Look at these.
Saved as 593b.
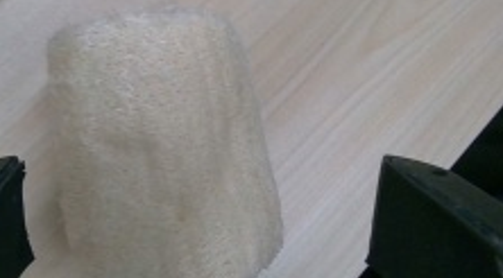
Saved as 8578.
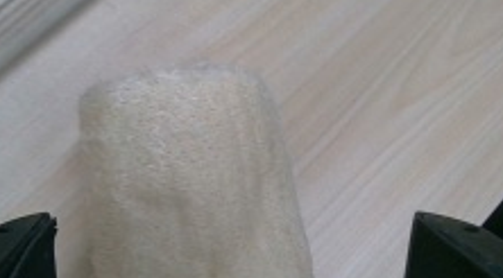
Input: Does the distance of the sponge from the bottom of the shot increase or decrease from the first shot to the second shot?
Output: Decrease.
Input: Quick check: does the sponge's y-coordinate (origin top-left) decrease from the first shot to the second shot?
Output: No.
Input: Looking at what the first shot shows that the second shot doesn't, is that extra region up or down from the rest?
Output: Down.
